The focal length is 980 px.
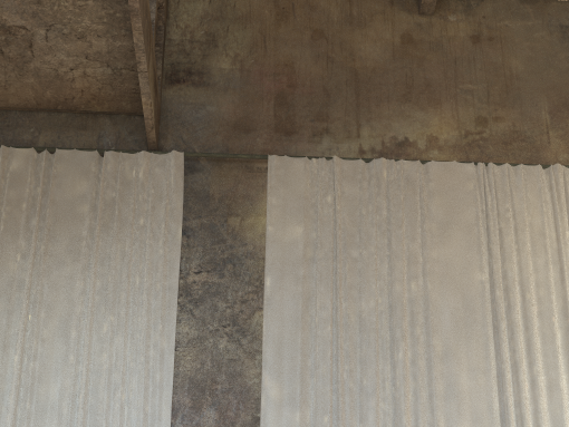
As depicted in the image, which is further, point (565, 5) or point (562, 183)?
point (565, 5)

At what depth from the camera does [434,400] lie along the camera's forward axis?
33.4 ft

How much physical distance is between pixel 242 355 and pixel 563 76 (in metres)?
5.77

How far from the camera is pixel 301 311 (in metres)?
10.7

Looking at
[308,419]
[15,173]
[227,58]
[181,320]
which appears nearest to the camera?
[308,419]

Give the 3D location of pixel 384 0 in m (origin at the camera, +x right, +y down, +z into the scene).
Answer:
(1.32, -2.73, 13.76)

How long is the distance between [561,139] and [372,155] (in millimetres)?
2399

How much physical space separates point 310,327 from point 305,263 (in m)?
0.78

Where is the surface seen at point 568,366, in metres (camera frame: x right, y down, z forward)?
(3.10, 1.63, 10.52)

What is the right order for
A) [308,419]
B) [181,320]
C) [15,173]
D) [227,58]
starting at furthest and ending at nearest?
[227,58], [15,173], [181,320], [308,419]

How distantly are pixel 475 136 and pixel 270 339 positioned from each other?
3911 mm

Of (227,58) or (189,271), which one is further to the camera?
(227,58)

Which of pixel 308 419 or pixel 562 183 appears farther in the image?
pixel 562 183

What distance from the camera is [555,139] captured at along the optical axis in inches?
494

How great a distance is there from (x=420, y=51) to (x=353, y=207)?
108 inches

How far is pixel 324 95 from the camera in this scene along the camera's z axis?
1279 centimetres

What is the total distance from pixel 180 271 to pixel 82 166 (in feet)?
5.73

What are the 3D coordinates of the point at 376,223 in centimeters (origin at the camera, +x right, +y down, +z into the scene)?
(106, 12, 1151)

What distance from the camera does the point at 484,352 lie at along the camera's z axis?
1054 centimetres

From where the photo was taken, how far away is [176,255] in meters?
11.1

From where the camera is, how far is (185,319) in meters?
10.8

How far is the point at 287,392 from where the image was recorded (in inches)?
401

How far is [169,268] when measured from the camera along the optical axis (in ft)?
36.3
